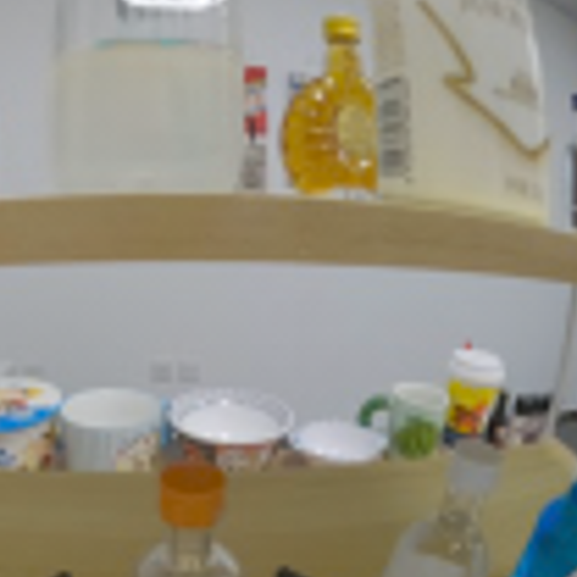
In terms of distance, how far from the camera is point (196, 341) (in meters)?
1.960

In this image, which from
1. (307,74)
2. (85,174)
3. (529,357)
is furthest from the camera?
(529,357)

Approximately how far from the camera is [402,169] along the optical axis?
0.122 meters

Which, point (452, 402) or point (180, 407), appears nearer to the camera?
point (180, 407)

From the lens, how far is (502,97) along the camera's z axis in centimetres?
10.3

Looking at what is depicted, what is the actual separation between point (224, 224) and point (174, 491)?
0.062 metres

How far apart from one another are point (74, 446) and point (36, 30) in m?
1.833

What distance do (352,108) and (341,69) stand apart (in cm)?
2.1

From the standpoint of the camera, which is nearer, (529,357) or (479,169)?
(479,169)

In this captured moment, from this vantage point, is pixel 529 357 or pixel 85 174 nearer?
pixel 85 174

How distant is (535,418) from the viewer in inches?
27.03

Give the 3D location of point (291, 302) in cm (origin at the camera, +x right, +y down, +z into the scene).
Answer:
(1.4, 5.6, 203.3)

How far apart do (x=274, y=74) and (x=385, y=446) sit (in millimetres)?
1660

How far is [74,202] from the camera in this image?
68 mm

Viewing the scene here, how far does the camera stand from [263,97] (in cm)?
185.2

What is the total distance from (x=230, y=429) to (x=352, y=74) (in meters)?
0.446

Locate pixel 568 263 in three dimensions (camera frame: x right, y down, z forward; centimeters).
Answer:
(6.5, -0.8, 9.6)

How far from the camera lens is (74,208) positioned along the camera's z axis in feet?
0.223

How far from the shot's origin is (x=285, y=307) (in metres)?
2.032

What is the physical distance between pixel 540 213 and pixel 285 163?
0.433 ft

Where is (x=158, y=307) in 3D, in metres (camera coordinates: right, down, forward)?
(-0.518, 0.075, 1.895)

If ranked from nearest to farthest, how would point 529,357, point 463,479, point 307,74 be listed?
point 463,479
point 307,74
point 529,357

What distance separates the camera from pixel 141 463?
0.503m
